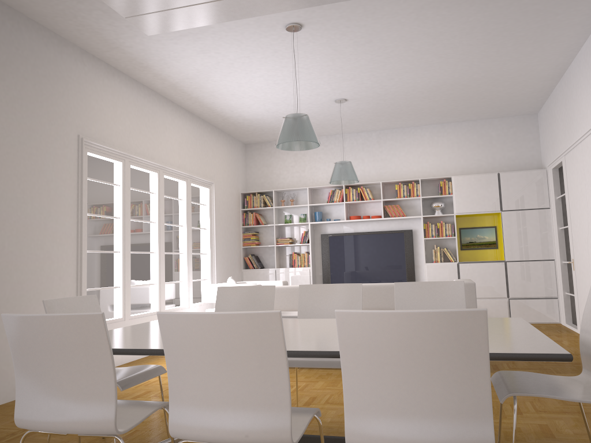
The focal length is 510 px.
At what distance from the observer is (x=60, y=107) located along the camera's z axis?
17.0 ft

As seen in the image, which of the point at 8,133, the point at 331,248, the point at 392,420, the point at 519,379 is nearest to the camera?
the point at 392,420

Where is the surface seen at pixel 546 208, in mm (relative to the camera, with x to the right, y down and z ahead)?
(4060, -37, 8285)

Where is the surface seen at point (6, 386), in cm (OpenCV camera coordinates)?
(-245, 149, 434)

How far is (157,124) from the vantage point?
6.99m

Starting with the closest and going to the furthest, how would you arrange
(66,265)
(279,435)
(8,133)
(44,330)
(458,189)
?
(279,435) < (44,330) < (8,133) < (66,265) < (458,189)

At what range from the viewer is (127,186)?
622 cm

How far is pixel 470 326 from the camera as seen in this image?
1.57 metres

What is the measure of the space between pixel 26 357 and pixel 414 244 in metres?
7.72

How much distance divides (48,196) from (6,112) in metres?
0.86

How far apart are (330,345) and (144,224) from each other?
489cm

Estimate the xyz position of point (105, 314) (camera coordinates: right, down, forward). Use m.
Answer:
(-2.13, 1.17, 5.74)

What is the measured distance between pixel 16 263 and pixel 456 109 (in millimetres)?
6710

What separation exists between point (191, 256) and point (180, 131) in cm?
188

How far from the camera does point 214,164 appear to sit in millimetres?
8715

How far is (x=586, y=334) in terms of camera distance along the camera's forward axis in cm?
254

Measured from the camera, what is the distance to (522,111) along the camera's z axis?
8.58m

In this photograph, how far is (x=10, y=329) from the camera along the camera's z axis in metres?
2.04

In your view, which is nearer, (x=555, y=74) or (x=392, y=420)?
(x=392, y=420)

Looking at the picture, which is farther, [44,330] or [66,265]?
[66,265]

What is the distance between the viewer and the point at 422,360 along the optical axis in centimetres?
162

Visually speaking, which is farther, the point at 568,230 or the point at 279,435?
the point at 568,230

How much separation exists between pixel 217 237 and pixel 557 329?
5.44 meters
